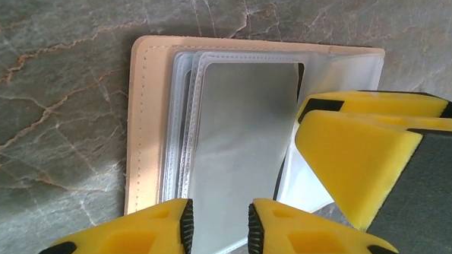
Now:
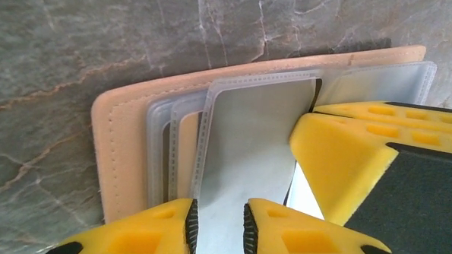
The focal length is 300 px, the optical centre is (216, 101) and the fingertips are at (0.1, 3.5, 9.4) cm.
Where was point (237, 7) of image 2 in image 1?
out of view
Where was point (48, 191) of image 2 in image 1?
[65, 136]
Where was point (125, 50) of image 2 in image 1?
[130, 14]
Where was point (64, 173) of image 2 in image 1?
[78, 121]
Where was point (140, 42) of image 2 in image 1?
[141, 8]
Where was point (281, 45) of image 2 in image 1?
[261, 19]
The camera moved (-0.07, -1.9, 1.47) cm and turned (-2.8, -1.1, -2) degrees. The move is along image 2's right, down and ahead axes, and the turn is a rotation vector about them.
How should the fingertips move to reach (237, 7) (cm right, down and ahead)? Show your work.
Same point in image 1: out of view, so can't triangulate
Depth ≈ 8.9 cm
Right of the camera = (x − centre x) × depth ÷ focal length = (237 − 216) × 8.9 ÷ 300 = 0.6 cm
Down from the camera = (y − centre y) × depth ÷ focal length = (7 − 101) × 8.9 ÷ 300 = -2.8 cm
From the fingertips = (right, down, depth) − fingertips = (0.6, -2.8, 8.9) − (0.1, 3.5, 9.4) = (0.5, -6.3, -0.5) cm
Would closing now pinch that exact spot? no
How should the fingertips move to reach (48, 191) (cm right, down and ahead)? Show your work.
Same point in image 1: (65, 136)
Lens distortion: small
Without the rotation = (65, 136) rotated by (2.8, 1.1, 2) degrees = (72, 116)
Parallax in y = 116 − 191 = -75 px
Pixels from centre = 116 − 101 = 15 px
Depth = (focal length × move down − pixels from centre × move ahead) ÷ parallax = (300 × (-1.9) − 15 × 1.47) ÷ (-75) = (-570 − 22.05) ÷ (-75) = -592.05 ÷ (-75) = 7.9 cm
Right of the camera = (x − centre x) × depth ÷ focal length = (48 − 216) × 7.9 ÷ 300 = -4.4 cm
Down from the camera = (y − centre y) × depth ÷ focal length = (191 − 101) × 7.9 ÷ 300 = 2.4 cm
From the fingertips = (right, down, depth) − fingertips = (-4.4, 2.4, 7.9) − (0.1, 3.5, 9.4) = (-4.5, -1.1, -1.5) cm
Would closing now pinch that exact spot? maybe
